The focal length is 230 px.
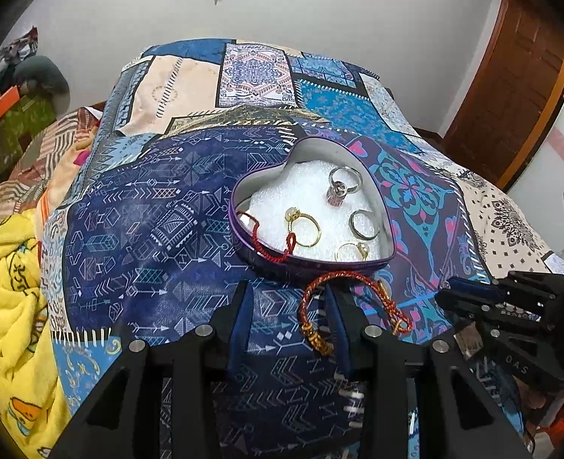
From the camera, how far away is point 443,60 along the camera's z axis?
1067 millimetres

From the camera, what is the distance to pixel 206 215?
0.463 feet

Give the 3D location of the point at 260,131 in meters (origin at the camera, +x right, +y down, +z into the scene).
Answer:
(-0.020, -0.087, 0.193)

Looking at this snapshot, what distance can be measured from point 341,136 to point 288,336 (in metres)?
0.19

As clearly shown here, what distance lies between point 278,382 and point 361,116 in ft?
1.75

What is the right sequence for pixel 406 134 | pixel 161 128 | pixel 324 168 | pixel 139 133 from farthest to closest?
1. pixel 406 134
2. pixel 161 128
3. pixel 139 133
4. pixel 324 168

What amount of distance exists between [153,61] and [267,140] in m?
0.43

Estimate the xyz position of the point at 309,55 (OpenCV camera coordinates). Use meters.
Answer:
(0.081, -0.539, 0.563)

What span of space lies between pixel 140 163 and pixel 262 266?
0.13m

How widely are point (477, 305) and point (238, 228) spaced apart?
182mm

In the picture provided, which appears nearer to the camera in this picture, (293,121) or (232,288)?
(232,288)

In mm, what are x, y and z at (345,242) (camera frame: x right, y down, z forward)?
(38, 8, 133)

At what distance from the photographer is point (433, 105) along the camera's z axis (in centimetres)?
144.9

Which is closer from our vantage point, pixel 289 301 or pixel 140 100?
pixel 289 301

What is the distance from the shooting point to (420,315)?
0.14 metres

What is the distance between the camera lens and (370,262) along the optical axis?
11.6 cm

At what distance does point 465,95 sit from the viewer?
1255mm

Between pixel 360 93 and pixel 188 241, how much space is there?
2.004 ft

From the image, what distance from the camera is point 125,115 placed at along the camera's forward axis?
0.929 feet

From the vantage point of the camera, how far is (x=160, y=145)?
0.18m

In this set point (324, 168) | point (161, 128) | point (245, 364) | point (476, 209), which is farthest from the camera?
point (161, 128)

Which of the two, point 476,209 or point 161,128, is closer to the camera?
point 476,209

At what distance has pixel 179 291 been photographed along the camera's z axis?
11.7cm
